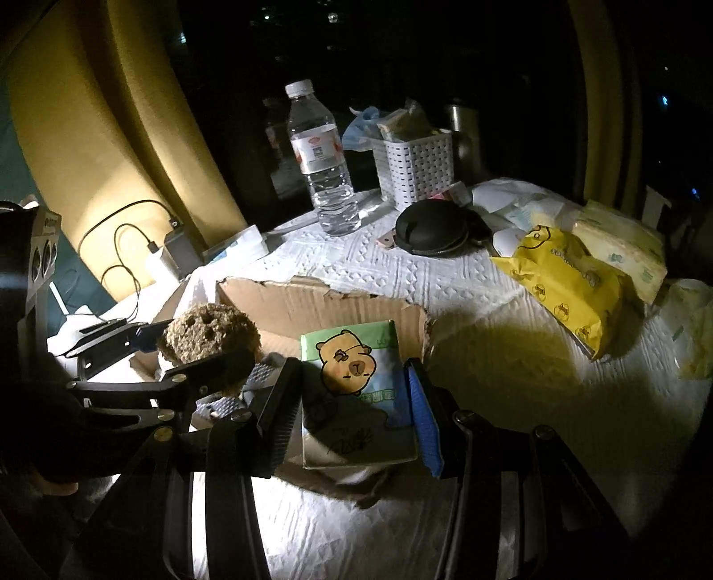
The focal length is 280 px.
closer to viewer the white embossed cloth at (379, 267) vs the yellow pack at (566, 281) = The yellow pack
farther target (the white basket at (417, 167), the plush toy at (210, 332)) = The white basket
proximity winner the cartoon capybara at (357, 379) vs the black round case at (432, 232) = The cartoon capybara
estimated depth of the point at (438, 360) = 217 mm
